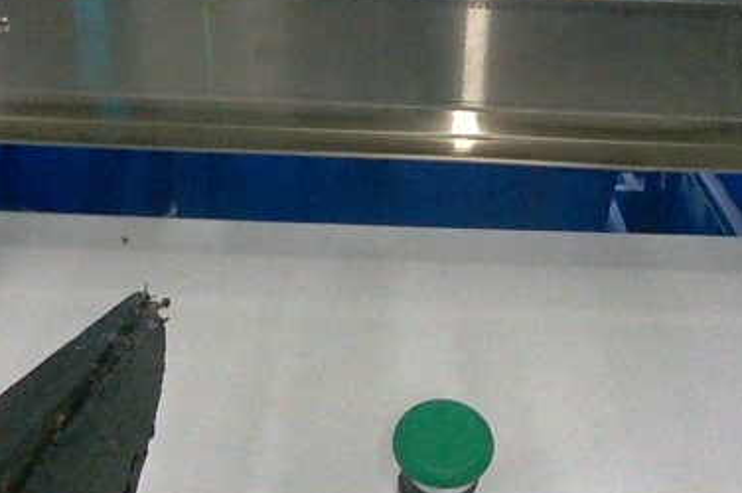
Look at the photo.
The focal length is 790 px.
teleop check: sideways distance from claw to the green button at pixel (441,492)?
Left: 2 mm.
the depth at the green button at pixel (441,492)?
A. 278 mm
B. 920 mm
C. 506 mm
A
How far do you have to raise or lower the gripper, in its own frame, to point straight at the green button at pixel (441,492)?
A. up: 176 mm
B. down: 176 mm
B
